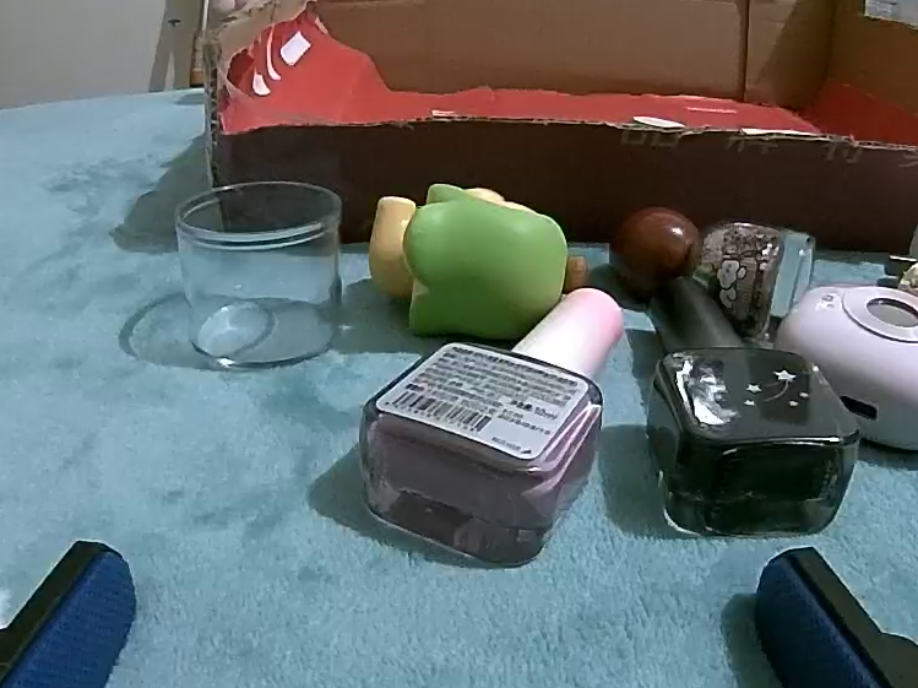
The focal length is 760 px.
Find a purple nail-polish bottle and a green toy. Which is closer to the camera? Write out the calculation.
Purple nail-polish bottle: at (478, 450), depth ≈ 11.3 cm
Green toy: at (484, 263), depth ≈ 16.6 cm
Compare the depths: 11.3 < 16.6
Answer: purple nail-polish bottle
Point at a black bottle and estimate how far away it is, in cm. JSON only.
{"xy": [750, 428], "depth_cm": 11.7}
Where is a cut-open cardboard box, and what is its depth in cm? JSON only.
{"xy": [593, 52], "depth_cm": 44.7}
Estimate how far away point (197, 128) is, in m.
0.381
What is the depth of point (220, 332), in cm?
17.1
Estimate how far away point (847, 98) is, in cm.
42.3
